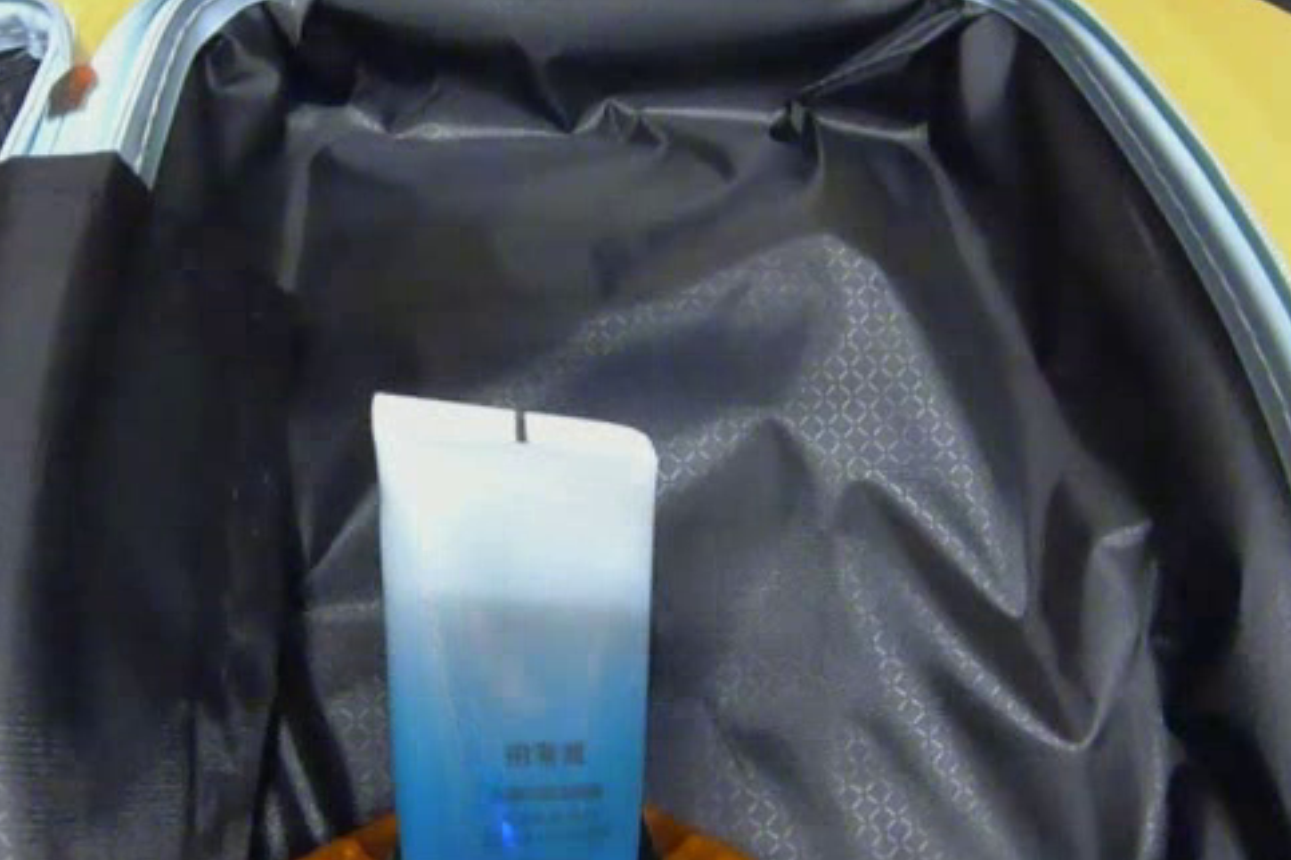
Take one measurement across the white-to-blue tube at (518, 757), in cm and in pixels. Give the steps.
Actual span ≈ 3.2 cm
Edge pixels: (394, 757), (645, 757)
Span in pixels = 645 − 394 = 251 px
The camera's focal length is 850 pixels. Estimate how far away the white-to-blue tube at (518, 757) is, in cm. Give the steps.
Distance = focal length × actual span / span in pixels = 850 × 3.2 / 251 = 10.8 cm
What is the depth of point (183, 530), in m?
0.13
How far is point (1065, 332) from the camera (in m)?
0.17
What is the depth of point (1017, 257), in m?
0.18
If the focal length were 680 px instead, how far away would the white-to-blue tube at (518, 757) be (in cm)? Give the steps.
Distance = focal length × actual span / span in pixels = 680 × 3.2 / 251 = 8.7 cm
